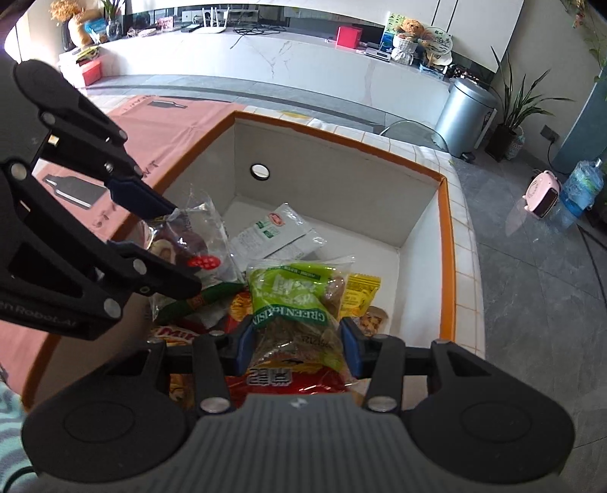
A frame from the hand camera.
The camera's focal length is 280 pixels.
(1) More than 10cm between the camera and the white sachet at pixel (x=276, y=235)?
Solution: Yep.
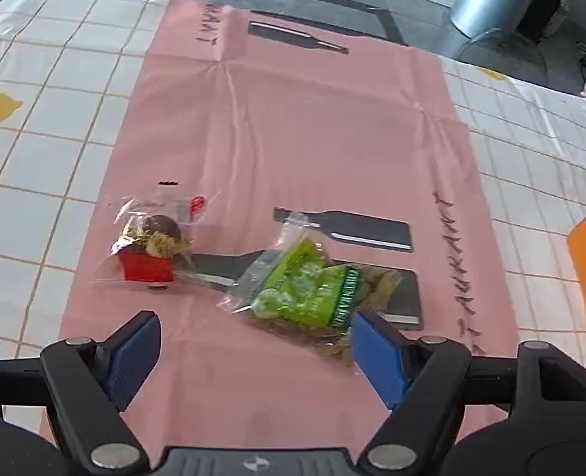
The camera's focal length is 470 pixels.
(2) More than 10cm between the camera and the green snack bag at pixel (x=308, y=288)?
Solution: Yep.
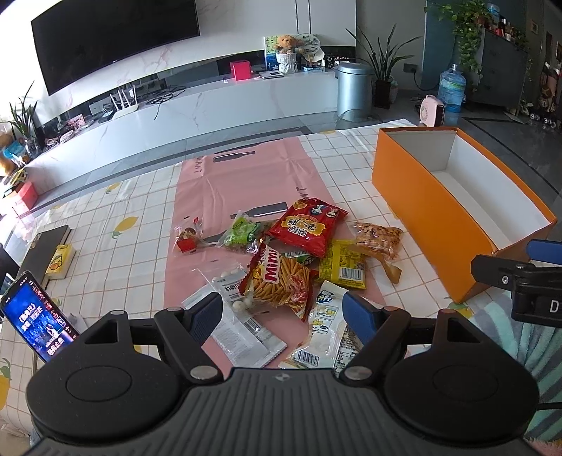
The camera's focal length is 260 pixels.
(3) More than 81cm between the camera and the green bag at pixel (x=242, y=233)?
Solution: Nope.
